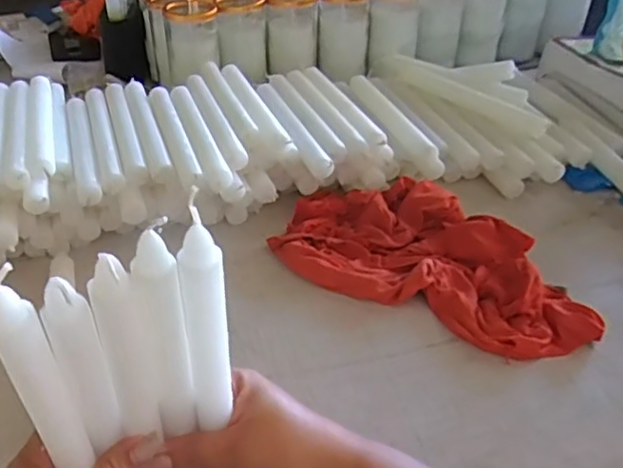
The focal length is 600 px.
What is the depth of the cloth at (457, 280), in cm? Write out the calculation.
Edges: (295, 204), (605, 325)
Actual size ≈ 29.8 cm
Size in the image = sqrt((605 - 295)^2 + (325 - 204)^2) = 333 px
Distance from the camera = focal length * actual size / size in the image = 600 * 29.8 / 333 = 53.7 cm
